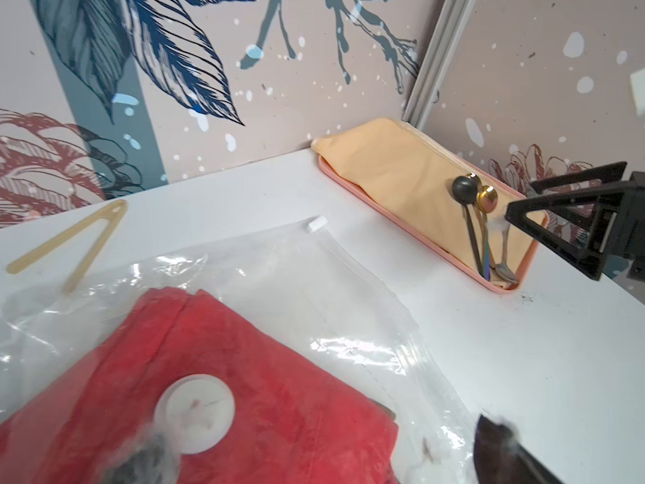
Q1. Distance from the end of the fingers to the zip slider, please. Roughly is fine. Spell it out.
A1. Thirty-eight centimetres

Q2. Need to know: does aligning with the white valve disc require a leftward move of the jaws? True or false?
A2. True

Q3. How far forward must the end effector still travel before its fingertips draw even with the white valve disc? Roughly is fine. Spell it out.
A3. Ten centimetres

